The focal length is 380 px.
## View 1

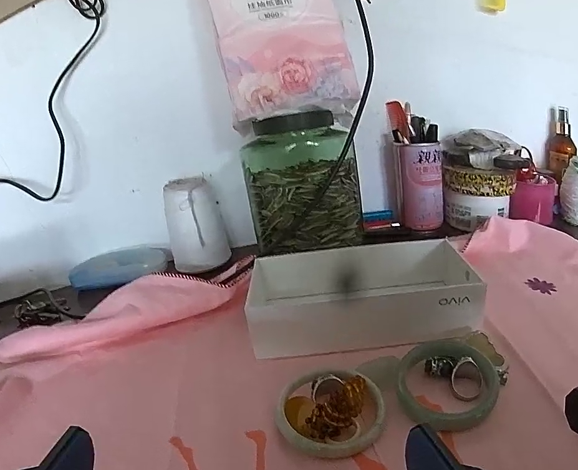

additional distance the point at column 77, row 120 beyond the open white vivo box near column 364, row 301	7.4 inches.
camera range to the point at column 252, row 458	7.6 inches.
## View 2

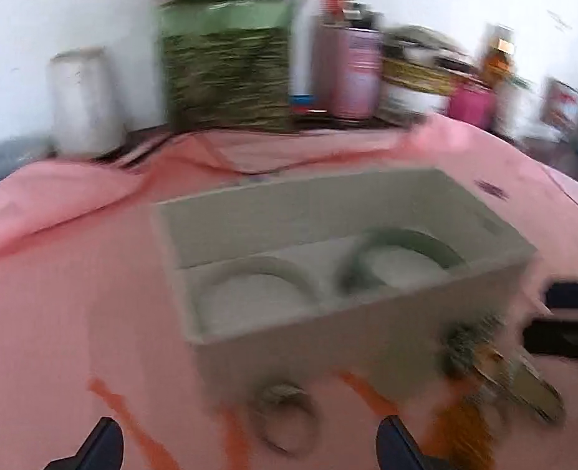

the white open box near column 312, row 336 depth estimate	5.4 inches.
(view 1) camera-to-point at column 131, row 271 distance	18.7 inches.
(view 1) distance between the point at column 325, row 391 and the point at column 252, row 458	2.6 inches.
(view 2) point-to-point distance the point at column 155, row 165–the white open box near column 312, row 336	7.7 inches.
